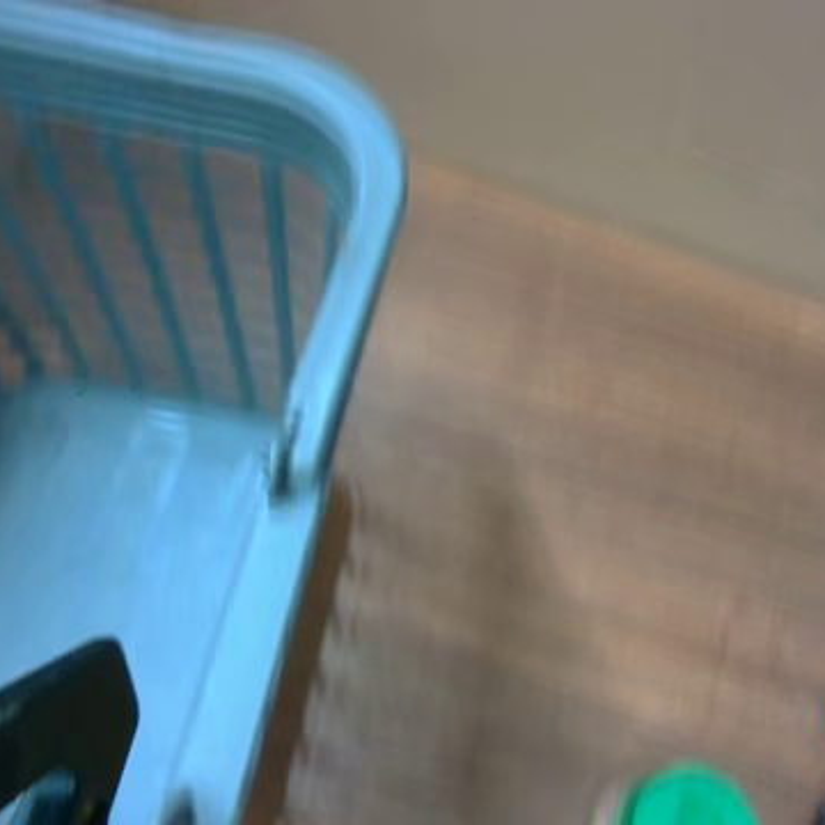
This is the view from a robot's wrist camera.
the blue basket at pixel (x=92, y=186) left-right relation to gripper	Left.
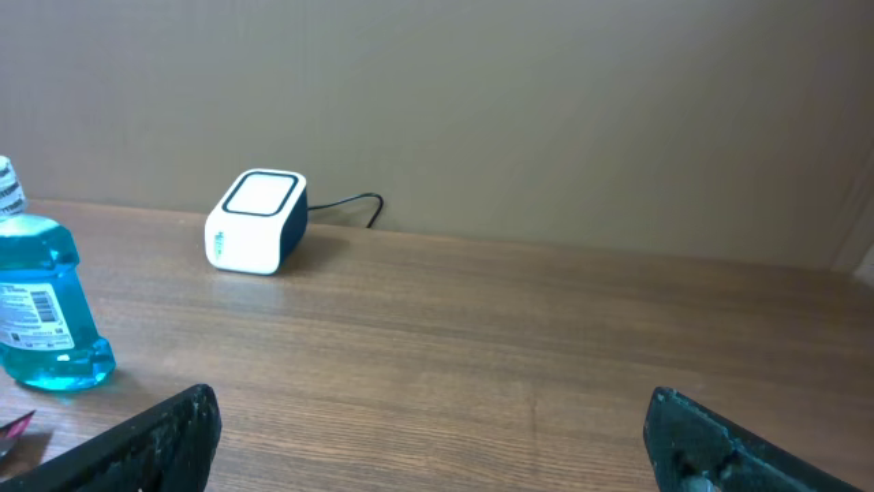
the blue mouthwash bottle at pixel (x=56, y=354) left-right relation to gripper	Left.
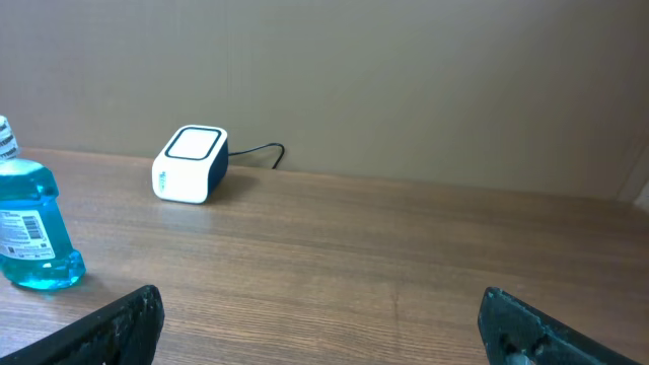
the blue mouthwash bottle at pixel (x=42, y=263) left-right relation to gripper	Left.
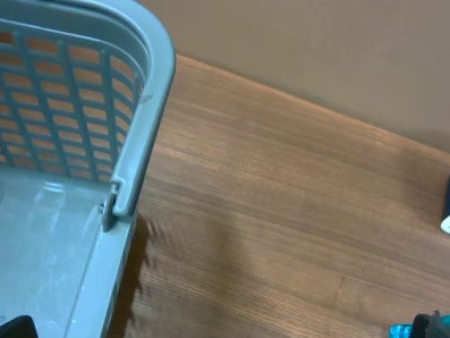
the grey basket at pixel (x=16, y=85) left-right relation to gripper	Left.
